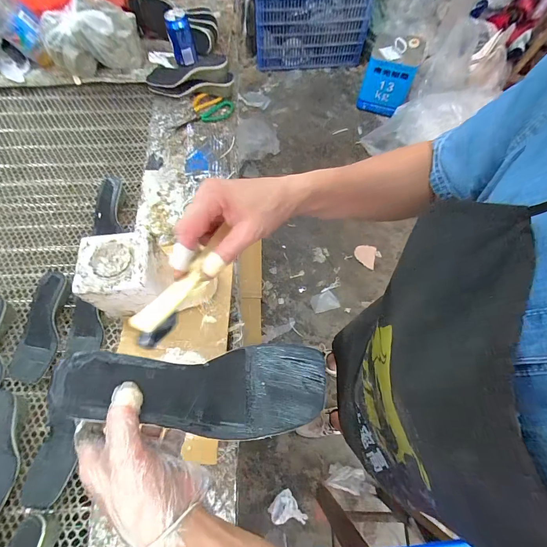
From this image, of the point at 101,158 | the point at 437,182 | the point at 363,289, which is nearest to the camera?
the point at 437,182

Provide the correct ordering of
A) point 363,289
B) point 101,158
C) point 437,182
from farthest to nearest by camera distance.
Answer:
1. point 363,289
2. point 101,158
3. point 437,182

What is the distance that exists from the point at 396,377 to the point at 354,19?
215.1cm

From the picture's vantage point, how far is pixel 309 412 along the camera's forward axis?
24.6 cm

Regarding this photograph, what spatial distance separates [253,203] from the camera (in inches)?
10.38

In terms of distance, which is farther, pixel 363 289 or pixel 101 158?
pixel 363 289

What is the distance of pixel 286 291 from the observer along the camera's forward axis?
4.554ft

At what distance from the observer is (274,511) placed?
40.98 inches

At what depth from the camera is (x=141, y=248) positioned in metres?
0.461

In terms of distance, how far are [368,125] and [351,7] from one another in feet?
1.958

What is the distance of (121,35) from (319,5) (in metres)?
1.363

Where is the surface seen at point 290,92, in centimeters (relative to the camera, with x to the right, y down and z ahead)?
(10.2, -111.1, 190.7)

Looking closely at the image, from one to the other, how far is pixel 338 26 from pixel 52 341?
2.144 m

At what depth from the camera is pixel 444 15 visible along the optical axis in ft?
5.776

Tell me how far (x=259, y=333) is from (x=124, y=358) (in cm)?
111.1

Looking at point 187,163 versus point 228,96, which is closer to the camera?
point 187,163

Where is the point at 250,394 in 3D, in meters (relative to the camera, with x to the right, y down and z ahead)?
(-0.021, 0.109, 0.255)

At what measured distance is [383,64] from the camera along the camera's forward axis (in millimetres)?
1600

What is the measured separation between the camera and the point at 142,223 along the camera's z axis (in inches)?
27.43

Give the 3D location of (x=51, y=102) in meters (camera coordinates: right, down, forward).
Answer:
(-0.655, -0.497, 0.881)

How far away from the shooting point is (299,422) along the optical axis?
0.797 ft

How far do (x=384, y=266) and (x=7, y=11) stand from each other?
1548mm

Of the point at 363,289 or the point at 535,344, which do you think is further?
the point at 363,289
